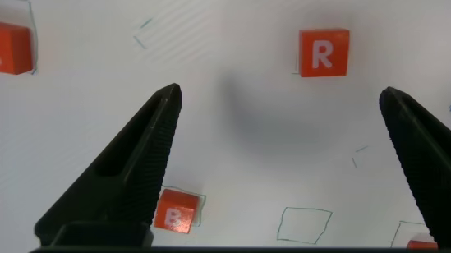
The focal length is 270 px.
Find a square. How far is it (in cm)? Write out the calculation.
Pixel: (304, 223)
Edges: (281, 222), (326, 228)
Apparent size = √((326 - 281)² + (228 - 222)²) = 45 px
Actual size ≈ 4.2 cm
Depth = focal length × actual size / apparent size = 270 × 4.2 / 45 = 25.2 cm
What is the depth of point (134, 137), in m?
0.091
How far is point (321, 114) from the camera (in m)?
0.200
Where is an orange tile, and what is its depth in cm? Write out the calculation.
Pixel: (15, 34)
Edges: (16, 25), (16, 74)
Apparent size = 74 - 25 = 49 px
Actual size ≈ 3.1 cm
Depth = focal length × actual size / apparent size = 270 × 3.1 / 49 = 17.1 cm
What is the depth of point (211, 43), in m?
0.180
